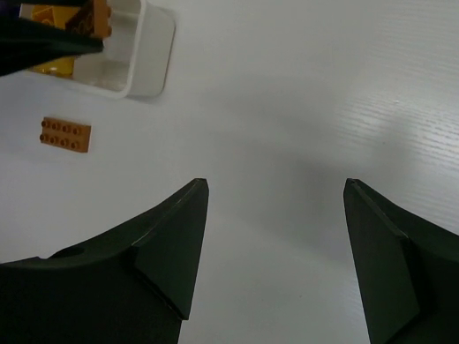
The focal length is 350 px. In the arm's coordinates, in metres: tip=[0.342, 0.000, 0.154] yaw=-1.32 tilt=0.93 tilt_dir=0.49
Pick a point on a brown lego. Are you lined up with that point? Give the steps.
Brown lego: at (64, 134)
Where the gripper would land, going straight down: (336, 167)
Error right in the image: about -0.311 m
Error up in the image: about 0.037 m
Image right, in the arm's axes = (cos(yaw), sin(yaw)) = (cos(-1.32), sin(-1.32)) = (0.248, -0.969)
Image up, in the arm's axes = (-sin(yaw), cos(yaw)) = (0.969, 0.248)
Move = error right * image right + error up * image up = -0.311 * (0.248, -0.969) + 0.037 * (0.969, 0.248) = (-0.041, 0.311) m
Goal = tip + move = (0.342, 0.000) + (-0.041, 0.311) = (0.301, 0.311) m
Distance to move = sqrt((-0.041)^2 + 0.311^2) = 0.314 m
Lined up (within 0.02 m)? 0.314 >= 0.02, so no
